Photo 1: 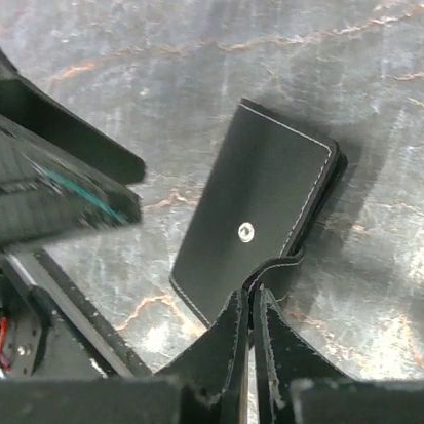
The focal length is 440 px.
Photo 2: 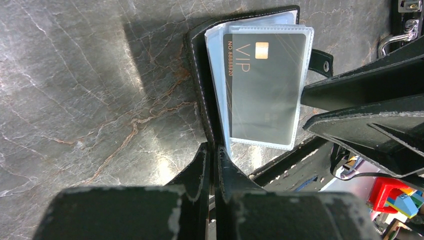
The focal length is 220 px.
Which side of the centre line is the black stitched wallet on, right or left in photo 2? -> right
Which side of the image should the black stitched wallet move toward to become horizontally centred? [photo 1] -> left
